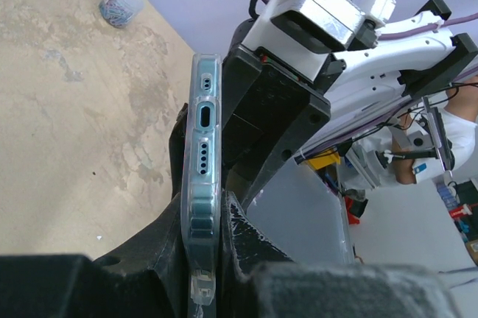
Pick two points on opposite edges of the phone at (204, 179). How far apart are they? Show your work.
Real size ≈ 1.1 cm
Endpoints: (182, 178), (220, 180)
Apparent size = √((220 - 182)² + (180 - 178)²) = 38 px
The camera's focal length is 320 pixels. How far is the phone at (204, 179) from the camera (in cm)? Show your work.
Distance from the camera = focal length × real size / apparent size = 320 × 1.1 / 38 = 9.3 cm
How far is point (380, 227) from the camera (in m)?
3.00
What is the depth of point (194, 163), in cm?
9.5
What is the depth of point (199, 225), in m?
0.09
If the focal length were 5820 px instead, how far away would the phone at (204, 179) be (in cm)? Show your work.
Distance from the camera = focal length × real size / apparent size = 5820 × 1.1 / 38 = 168.5 cm
